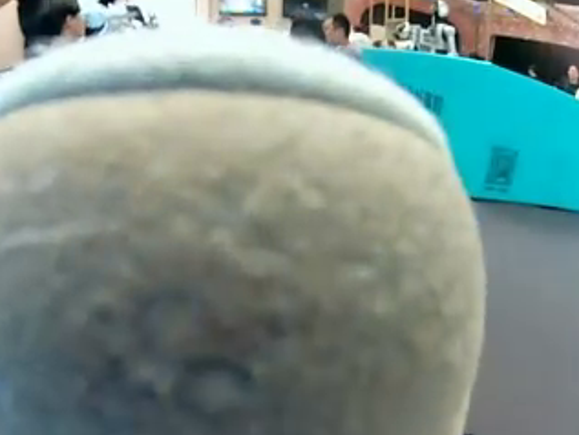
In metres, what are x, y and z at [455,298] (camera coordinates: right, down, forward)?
(0.020, 0.009, 0.043)

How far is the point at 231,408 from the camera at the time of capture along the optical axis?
33 mm

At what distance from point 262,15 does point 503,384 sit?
6001mm

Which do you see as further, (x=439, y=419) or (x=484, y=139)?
(x=484, y=139)

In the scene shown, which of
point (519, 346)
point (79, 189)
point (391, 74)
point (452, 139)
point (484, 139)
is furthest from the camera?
point (391, 74)

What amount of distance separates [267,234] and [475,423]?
0.148 meters

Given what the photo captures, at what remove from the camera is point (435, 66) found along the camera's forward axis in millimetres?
411

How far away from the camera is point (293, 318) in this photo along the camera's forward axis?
0.036 m

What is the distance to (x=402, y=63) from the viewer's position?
1.616 feet

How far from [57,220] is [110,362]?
0.048 feet

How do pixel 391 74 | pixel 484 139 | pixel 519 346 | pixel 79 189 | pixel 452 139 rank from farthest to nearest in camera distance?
pixel 391 74, pixel 452 139, pixel 484 139, pixel 519 346, pixel 79 189

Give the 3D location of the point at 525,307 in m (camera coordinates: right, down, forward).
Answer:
(0.154, 0.049, 0.209)

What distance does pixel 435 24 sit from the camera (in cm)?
394.9

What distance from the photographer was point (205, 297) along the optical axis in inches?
1.32

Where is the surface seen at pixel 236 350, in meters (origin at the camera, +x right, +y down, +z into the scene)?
(-0.005, 0.012, 0.034)

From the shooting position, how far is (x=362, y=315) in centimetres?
3.8

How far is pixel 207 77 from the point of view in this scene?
0.040 m

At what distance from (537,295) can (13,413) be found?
0.283 m

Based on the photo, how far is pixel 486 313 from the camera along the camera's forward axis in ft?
0.655

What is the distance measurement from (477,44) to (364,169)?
6.761m

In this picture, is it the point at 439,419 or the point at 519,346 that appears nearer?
the point at 439,419

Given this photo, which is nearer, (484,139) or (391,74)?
(484,139)

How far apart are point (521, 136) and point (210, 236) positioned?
41.8cm
